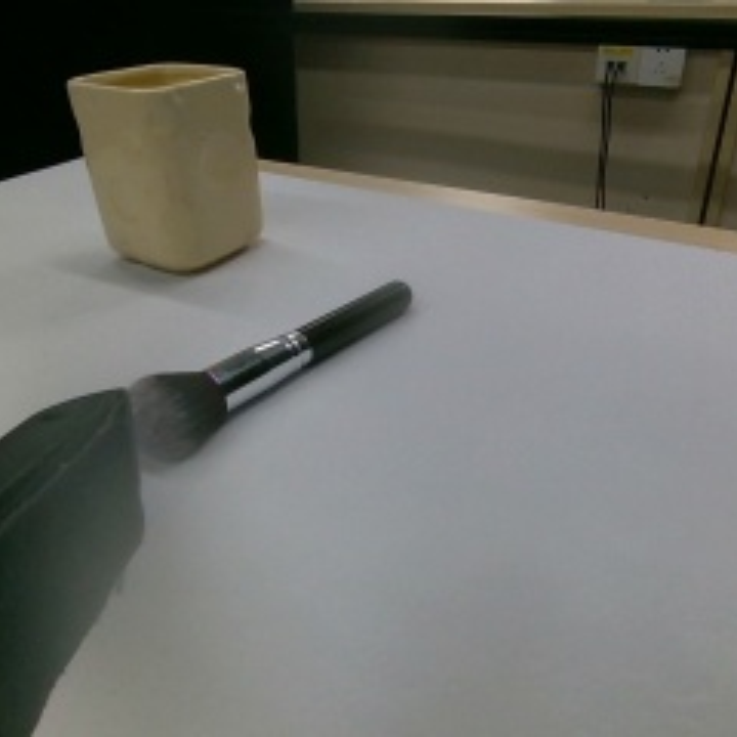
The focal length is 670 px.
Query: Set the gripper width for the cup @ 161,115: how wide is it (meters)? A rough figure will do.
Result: 0.10 meters
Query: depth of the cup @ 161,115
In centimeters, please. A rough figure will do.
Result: 36 centimeters
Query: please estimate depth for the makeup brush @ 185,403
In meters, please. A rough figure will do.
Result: 0.26 meters
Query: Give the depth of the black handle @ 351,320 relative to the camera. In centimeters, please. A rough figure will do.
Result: 33 centimeters
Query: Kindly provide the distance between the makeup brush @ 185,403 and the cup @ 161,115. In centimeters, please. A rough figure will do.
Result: 18 centimeters
